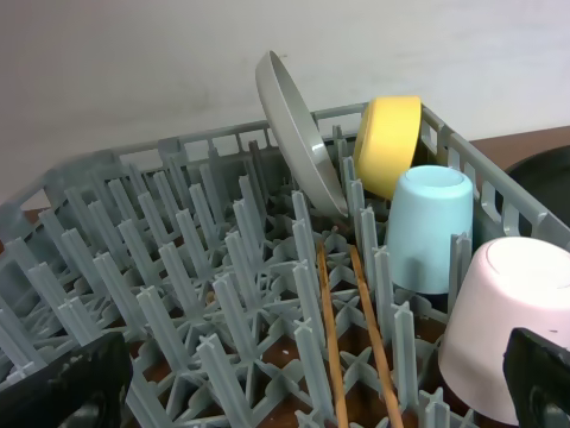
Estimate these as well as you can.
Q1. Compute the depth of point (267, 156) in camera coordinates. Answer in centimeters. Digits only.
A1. 54.2

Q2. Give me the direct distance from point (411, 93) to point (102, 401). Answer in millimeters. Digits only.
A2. 588

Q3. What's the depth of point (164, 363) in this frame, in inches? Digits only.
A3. 12.7

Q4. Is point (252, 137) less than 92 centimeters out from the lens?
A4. yep

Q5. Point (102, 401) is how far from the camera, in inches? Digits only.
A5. 3.5

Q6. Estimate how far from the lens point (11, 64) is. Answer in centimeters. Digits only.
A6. 60.5

